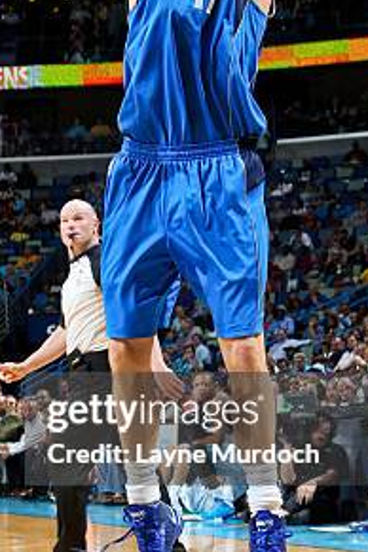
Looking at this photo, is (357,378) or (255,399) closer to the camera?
(255,399)

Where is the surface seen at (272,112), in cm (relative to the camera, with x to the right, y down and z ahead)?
(197, -365, 3186)

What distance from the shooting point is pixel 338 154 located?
3144 centimetres

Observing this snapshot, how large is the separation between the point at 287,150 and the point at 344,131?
7.55 feet

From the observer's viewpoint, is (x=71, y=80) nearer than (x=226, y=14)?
No

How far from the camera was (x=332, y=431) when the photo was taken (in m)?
11.8

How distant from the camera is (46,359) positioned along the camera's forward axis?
327 inches

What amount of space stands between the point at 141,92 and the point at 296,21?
26922 millimetres

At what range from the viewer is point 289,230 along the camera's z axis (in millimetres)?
27903

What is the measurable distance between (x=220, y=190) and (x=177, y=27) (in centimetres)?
57

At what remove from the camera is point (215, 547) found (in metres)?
10.5

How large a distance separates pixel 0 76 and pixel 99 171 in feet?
10.3

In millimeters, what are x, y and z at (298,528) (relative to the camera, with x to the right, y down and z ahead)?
(954, 2102, 11979)

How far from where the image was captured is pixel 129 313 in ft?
15.9

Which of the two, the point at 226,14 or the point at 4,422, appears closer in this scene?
the point at 226,14

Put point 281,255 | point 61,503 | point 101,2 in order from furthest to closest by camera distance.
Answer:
point 101,2 → point 281,255 → point 61,503

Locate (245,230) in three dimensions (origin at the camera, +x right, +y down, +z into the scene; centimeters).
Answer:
(20, -15, 465)

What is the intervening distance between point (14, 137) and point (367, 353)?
18255 mm

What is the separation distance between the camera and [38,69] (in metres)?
31.3

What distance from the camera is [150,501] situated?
4.96m

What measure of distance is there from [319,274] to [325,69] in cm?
841

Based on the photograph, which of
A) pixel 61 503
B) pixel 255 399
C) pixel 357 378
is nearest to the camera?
pixel 255 399

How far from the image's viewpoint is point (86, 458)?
9.07m
